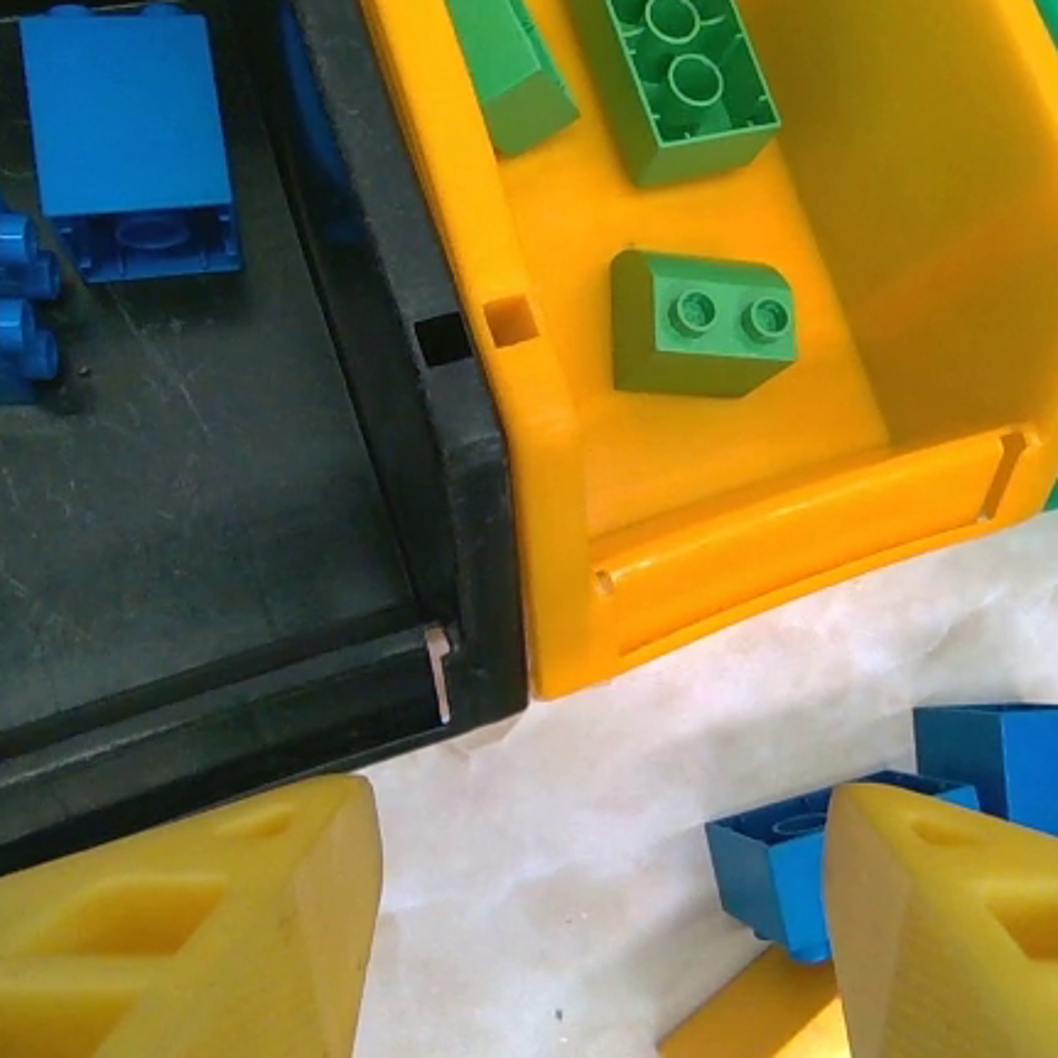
[request] Which direction, left or right, is a sideways-moving arm going if it passes over the green brick at pixel (691, 106) before the blue brick at pixel (123, 94)?
[reply] left
[request] To slide the green brick at pixel (691, 106) away from the centre of the photo, which side of it should you push on, right or left?
[reply] left
